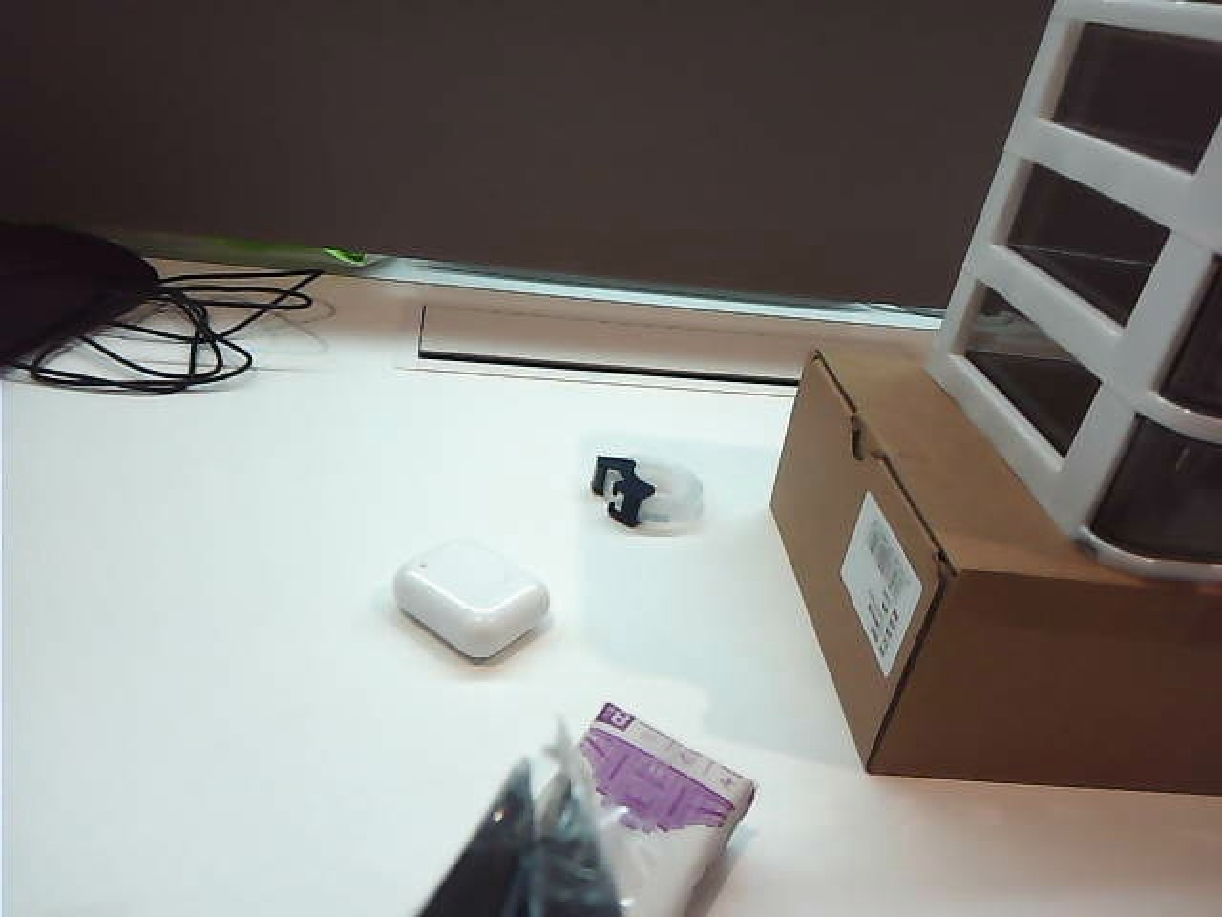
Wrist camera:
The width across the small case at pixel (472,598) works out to 5.4 cm.
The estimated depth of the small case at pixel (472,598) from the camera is 32.3 cm.
